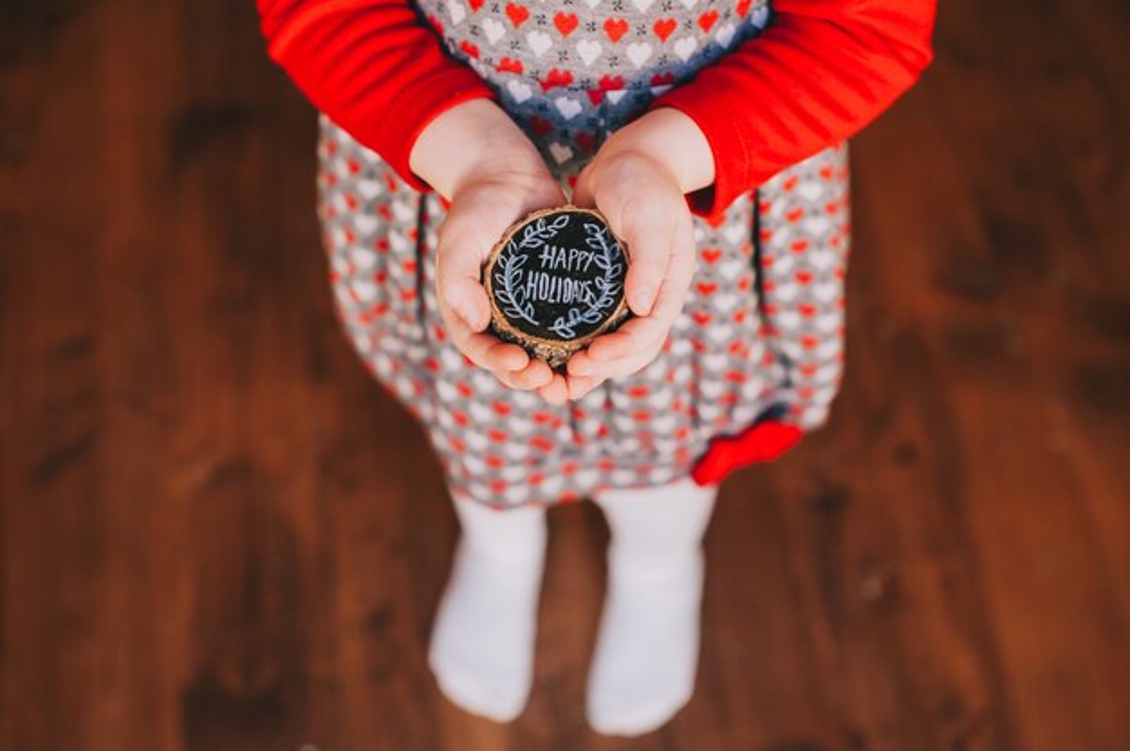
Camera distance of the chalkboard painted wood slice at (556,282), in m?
About 0.673 m from the camera.
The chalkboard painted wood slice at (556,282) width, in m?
Roughly 0.060 m.
